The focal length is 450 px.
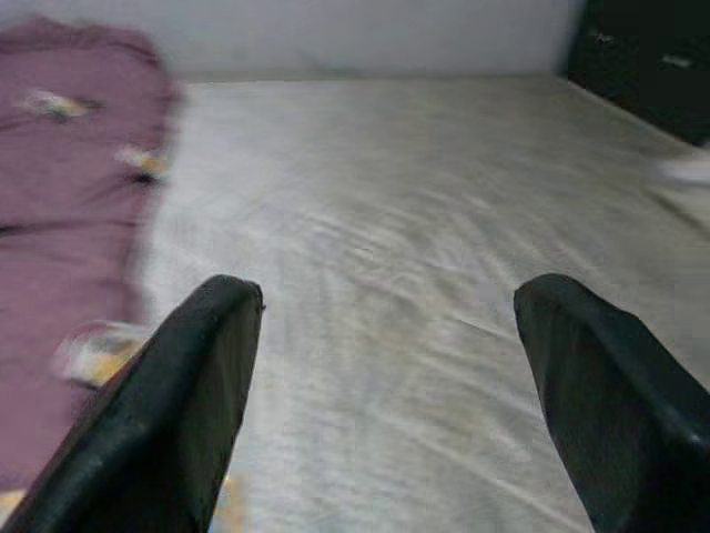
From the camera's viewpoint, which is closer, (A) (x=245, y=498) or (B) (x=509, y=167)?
(A) (x=245, y=498)

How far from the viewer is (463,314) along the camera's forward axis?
59.1cm

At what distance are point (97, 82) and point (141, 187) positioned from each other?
0.405 m

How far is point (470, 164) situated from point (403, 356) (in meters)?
0.537

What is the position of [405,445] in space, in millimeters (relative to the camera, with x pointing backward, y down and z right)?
(-445, 180, 50)

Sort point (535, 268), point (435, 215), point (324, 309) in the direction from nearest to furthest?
point (324, 309) → point (535, 268) → point (435, 215)

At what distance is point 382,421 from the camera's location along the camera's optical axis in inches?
18.28

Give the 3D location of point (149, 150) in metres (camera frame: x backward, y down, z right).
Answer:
(-0.829, -0.205, -0.377)

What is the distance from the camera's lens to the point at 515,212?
31.36 inches

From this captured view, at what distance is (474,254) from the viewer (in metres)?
0.692

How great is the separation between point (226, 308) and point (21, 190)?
0.815m

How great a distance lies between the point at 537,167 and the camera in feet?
3.091

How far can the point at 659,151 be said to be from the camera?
1043 mm

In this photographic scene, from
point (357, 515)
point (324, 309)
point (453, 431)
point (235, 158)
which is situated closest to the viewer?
point (357, 515)

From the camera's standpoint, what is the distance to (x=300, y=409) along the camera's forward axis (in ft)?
1.539

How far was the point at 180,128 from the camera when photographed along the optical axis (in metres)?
0.971

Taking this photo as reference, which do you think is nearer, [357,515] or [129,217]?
[357,515]

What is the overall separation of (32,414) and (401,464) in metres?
0.348

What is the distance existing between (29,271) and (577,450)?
25.95 inches

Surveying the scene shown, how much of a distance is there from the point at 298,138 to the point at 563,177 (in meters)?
0.551

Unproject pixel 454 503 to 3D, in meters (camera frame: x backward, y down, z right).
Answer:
(-0.404, 0.215, 0.089)

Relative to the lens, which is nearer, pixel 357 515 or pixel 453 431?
pixel 357 515

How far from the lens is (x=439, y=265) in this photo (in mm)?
668
